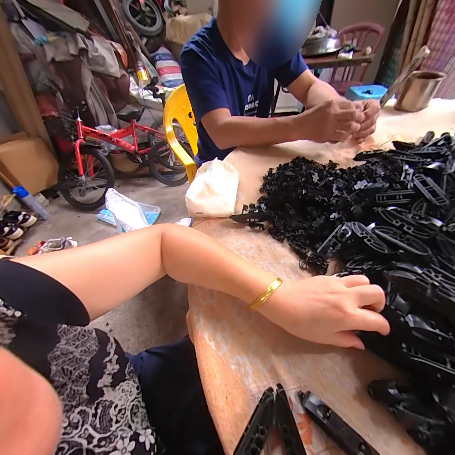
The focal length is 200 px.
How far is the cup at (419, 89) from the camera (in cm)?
65.7
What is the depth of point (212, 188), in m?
0.403
